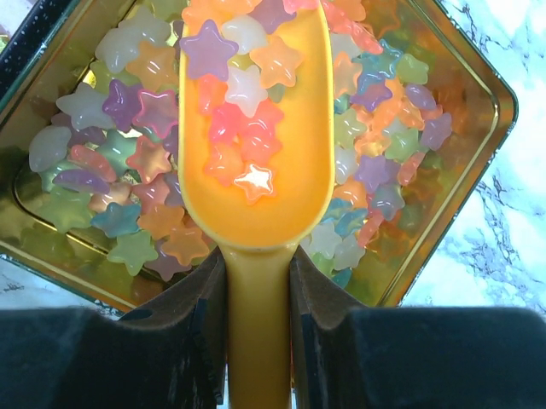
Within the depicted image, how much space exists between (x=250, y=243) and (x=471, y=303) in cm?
20.7

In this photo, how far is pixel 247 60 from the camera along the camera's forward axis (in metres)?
0.13

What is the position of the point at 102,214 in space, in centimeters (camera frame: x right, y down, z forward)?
(-7.7, 0.3, 14.7)

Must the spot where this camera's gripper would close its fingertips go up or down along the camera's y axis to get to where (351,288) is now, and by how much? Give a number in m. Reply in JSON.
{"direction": "down", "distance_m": 0.027}

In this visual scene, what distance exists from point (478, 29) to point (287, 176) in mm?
175

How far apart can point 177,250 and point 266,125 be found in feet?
0.24

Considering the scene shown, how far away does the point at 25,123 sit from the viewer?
0.13m

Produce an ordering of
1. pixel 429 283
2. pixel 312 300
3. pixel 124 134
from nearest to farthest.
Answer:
pixel 312 300 → pixel 124 134 → pixel 429 283

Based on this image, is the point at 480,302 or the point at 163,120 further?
the point at 480,302

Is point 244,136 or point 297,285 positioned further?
point 244,136

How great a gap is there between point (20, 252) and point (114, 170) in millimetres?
48

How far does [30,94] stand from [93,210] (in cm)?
5.1

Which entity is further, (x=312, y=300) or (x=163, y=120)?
(x=163, y=120)

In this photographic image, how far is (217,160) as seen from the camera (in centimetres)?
12.5

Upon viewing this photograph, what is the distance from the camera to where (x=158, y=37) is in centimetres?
14.5

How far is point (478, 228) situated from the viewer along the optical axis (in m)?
0.23

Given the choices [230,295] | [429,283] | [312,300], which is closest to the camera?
[312,300]

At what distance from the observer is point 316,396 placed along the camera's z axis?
6.4 centimetres

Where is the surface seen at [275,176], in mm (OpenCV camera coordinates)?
(0, -12, 129)

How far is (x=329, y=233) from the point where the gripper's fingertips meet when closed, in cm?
4.7

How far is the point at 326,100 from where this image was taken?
0.418 feet

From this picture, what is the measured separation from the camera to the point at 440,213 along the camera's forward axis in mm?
166

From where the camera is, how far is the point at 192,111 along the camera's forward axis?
0.409 ft

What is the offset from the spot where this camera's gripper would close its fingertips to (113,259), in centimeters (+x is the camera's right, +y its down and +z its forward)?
(-6.9, 0.5, 0.4)

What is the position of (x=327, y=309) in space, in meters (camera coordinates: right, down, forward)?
(0.012, 0.024, 0.078)

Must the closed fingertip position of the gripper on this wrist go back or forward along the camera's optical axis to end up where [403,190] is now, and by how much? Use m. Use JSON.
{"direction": "forward", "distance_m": 0.041}

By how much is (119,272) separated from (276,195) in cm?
8.6
